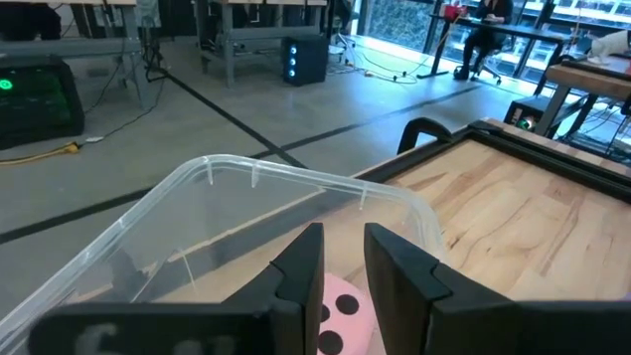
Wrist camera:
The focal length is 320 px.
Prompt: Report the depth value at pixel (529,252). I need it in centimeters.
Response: ~42.3 cm

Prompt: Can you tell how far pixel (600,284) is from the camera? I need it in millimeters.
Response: ~385 mm

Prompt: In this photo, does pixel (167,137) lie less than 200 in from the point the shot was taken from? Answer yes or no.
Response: Yes

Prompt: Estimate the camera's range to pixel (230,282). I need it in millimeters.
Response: ~333 mm

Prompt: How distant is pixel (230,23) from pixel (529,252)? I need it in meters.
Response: ~3.503 m

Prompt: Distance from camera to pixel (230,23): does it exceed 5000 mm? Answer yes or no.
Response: No

